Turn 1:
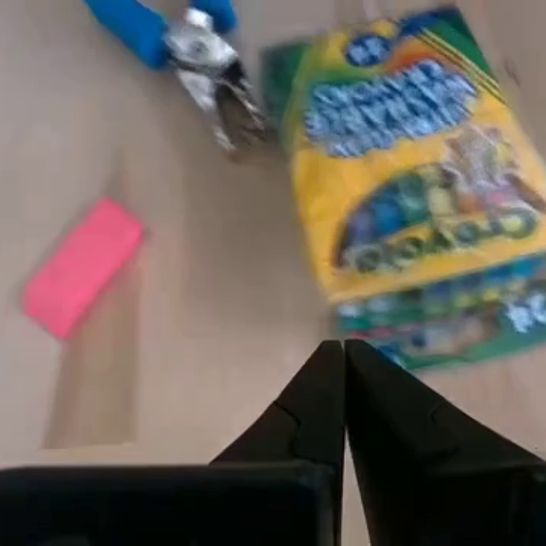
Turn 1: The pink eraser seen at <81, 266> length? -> 49 mm
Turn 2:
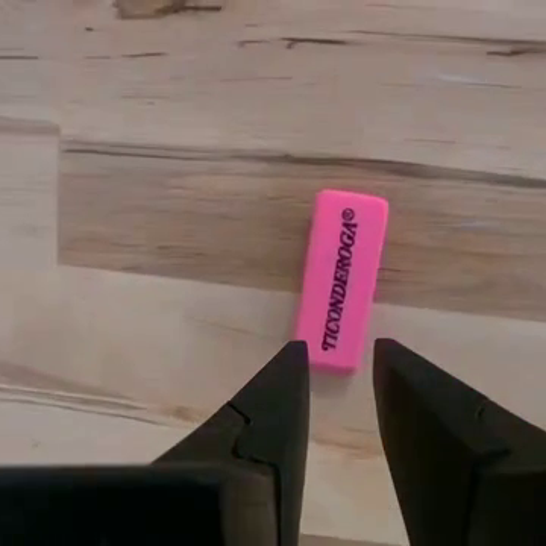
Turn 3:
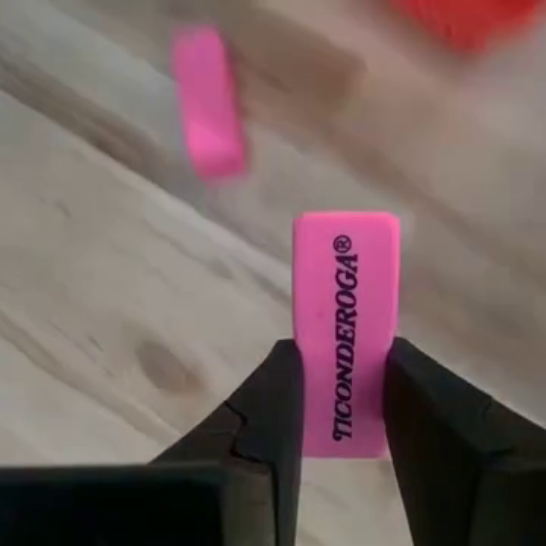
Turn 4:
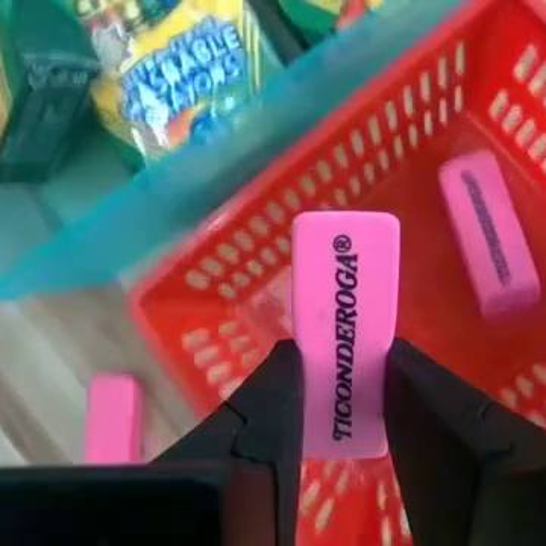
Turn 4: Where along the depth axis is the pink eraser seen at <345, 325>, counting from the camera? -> 95 mm
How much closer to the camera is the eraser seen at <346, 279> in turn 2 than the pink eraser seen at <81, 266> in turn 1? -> 28 mm
